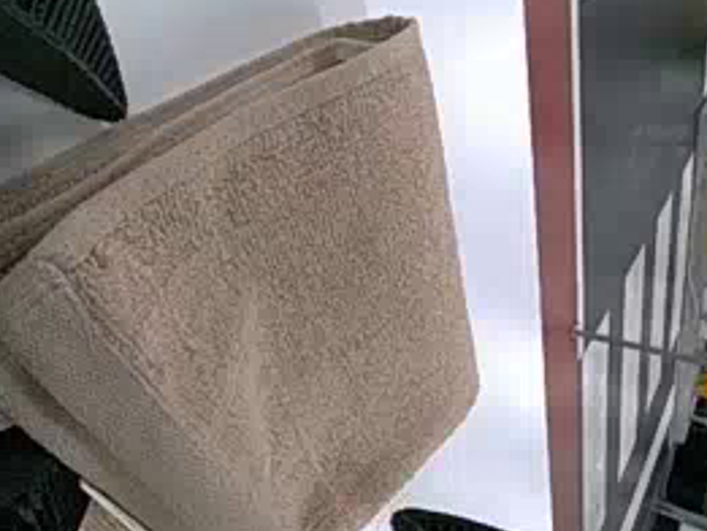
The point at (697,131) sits 5.7 m from the camera.
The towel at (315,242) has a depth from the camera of 0.2 m.
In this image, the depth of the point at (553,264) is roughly 3.0 m.
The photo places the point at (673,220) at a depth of 5.3 m.
